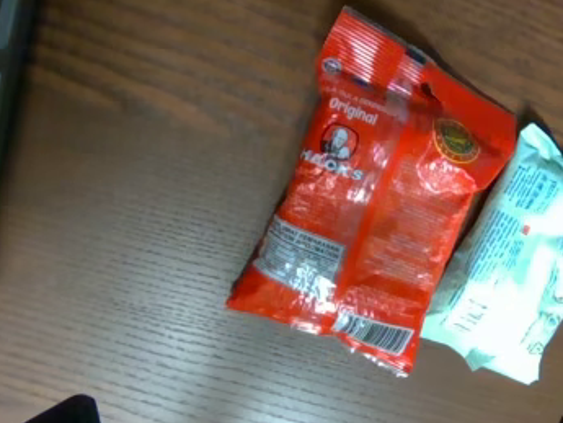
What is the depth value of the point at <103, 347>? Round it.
The depth is 12 inches.
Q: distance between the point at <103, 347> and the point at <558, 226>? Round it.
~10 inches
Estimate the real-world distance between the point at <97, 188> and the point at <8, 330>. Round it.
That's roughly 4 inches.
